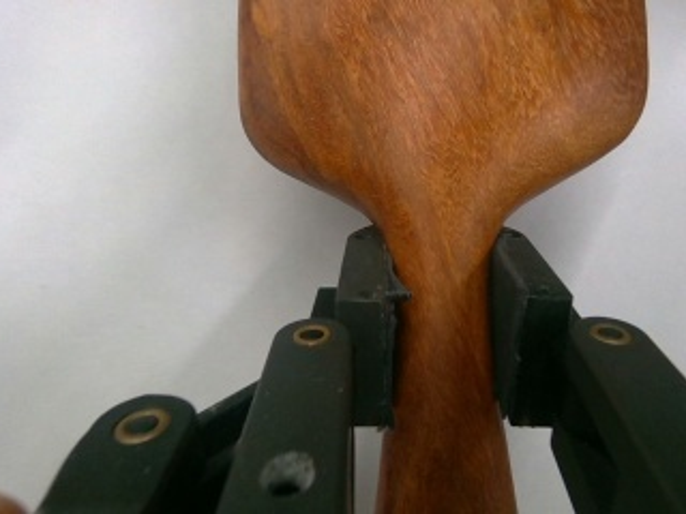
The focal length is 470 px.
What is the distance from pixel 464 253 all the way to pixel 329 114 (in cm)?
3.3

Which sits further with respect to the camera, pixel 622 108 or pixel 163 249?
pixel 163 249

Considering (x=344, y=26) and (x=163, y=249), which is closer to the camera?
(x=344, y=26)

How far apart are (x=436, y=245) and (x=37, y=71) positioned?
159mm

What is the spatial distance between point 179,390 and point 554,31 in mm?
115

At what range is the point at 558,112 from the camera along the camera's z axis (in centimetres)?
7.4

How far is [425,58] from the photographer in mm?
76

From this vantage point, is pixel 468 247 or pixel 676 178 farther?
pixel 676 178

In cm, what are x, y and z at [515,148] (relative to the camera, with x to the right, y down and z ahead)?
(2.9, -1.8, 7.5)

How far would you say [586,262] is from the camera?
0.133 metres

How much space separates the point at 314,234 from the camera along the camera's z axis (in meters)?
0.139

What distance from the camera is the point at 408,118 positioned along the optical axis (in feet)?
0.250

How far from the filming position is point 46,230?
141mm

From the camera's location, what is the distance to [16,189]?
14.7 cm

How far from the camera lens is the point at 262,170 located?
5.81 inches

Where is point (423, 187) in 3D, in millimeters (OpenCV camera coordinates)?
(13, -11, 76)

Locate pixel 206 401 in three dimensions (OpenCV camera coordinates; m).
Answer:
(-0.034, 0.037, 0.121)

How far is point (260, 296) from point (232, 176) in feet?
0.132

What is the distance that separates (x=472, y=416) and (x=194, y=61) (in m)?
0.150

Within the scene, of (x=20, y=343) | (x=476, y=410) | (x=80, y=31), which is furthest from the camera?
(x=80, y=31)

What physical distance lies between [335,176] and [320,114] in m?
0.011

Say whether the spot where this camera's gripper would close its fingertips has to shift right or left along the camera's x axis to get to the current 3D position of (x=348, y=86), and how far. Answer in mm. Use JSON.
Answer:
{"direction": "left", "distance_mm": 19}

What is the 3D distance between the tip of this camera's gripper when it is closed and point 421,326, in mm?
37

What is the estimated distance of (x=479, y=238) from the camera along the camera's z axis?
0.249 feet

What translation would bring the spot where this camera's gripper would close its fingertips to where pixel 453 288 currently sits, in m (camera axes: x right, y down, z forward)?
(-0.002, 0.003, -0.035)

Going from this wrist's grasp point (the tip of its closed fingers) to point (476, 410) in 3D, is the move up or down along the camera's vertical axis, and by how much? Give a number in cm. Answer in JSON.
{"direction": "down", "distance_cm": 2.3}

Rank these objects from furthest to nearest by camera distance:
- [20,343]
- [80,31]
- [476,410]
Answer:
[80,31]
[20,343]
[476,410]
